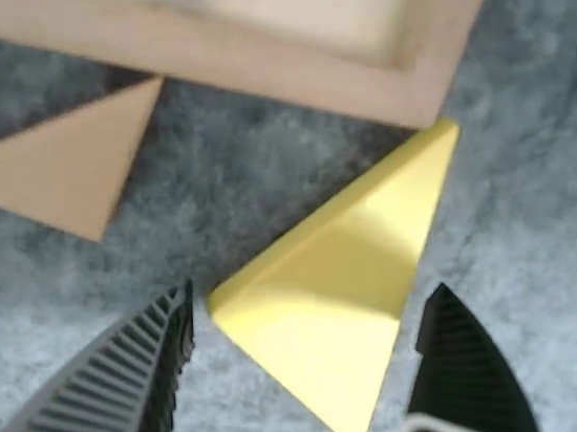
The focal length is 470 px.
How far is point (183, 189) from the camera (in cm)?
11.2
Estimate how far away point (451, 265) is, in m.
0.137
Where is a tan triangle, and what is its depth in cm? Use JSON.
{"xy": [50, 167], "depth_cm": 9.6}
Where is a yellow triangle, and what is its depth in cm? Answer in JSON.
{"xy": [333, 287], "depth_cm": 12.4}
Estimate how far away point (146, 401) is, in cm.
8.8
